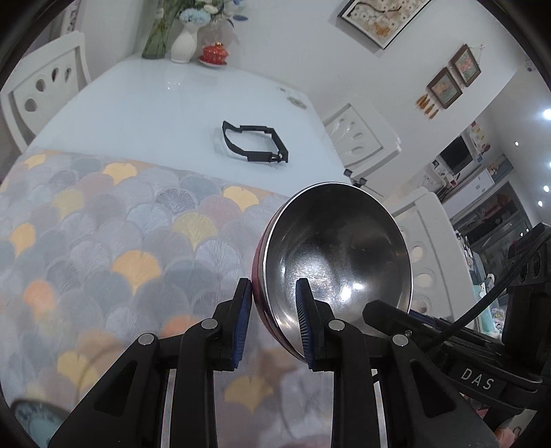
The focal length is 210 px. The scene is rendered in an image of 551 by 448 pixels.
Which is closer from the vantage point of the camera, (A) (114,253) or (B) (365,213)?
(B) (365,213)

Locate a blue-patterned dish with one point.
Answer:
(38, 424)

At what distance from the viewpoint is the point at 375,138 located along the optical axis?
578mm

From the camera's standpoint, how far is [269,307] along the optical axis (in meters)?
0.096

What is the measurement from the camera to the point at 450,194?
11.049 feet

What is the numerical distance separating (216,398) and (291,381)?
0.093 m

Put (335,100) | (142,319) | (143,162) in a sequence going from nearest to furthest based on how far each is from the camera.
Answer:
(142,319) → (143,162) → (335,100)

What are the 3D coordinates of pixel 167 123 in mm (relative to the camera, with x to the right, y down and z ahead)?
(-209, -209, 342)

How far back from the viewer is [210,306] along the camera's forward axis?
218 millimetres

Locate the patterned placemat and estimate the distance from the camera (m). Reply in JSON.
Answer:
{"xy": [103, 241], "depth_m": 0.188}

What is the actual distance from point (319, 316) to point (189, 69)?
779 millimetres

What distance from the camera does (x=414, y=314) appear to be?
0.130m

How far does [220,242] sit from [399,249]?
20.4 centimetres

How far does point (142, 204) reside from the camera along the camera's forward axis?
0.771ft

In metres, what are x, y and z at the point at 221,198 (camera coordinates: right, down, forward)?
(-0.074, -0.046, 0.298)

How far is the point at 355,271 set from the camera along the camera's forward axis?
161mm

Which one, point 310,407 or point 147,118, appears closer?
point 310,407

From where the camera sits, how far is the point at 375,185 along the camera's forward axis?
1396mm

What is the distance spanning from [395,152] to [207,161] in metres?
0.517
